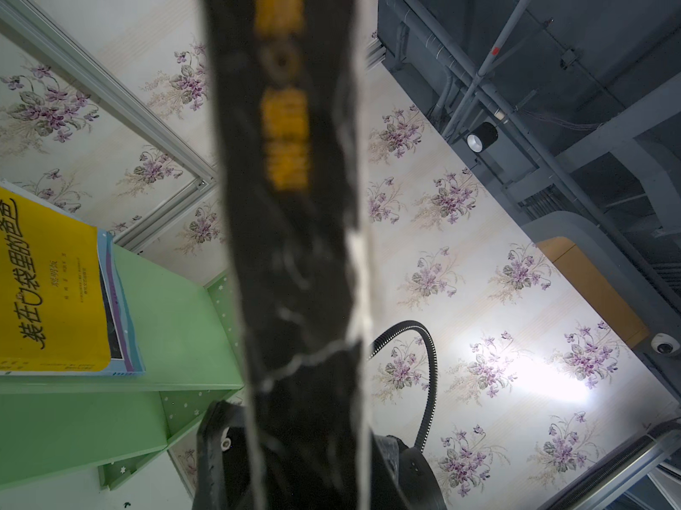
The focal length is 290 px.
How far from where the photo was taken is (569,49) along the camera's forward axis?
2.289 m

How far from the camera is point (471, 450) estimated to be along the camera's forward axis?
2.189 feet

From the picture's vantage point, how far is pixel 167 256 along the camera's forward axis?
0.737 metres

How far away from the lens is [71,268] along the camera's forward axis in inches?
9.67

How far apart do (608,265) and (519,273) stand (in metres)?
1.832

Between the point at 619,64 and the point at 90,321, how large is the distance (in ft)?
10.284

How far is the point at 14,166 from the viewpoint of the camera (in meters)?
0.432

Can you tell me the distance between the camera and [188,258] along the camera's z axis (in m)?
0.735

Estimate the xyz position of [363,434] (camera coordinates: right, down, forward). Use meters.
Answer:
(0.005, 0.035, 0.061)

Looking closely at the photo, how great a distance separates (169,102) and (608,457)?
1.130 m

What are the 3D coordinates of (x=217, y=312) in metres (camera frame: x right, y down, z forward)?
(-0.233, 0.101, 0.527)

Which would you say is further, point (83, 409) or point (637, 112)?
point (637, 112)

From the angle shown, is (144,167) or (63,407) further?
(144,167)

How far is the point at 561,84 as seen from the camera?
94.96 inches

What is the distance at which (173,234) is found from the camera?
0.743 metres

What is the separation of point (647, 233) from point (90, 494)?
9.647 feet

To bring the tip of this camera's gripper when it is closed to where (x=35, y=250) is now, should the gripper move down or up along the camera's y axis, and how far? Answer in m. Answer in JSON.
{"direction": "up", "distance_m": 0.053}

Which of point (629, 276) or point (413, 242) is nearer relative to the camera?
point (413, 242)

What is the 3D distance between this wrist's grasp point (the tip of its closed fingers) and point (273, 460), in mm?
41

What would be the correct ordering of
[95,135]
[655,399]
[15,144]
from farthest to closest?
[655,399] > [95,135] > [15,144]

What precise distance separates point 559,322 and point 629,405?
201 millimetres

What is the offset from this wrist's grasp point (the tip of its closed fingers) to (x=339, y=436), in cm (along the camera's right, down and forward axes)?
(0.7, -1.6, -3.6)

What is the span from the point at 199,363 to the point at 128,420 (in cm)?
15.4

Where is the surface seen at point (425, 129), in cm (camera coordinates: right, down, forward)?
(22.3, -31.1, 77.1)

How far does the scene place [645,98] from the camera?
1.606 metres

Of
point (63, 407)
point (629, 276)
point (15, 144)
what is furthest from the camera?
point (629, 276)

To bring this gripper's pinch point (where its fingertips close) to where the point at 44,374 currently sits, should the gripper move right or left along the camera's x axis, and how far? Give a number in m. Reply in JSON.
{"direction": "left", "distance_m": 0.211}
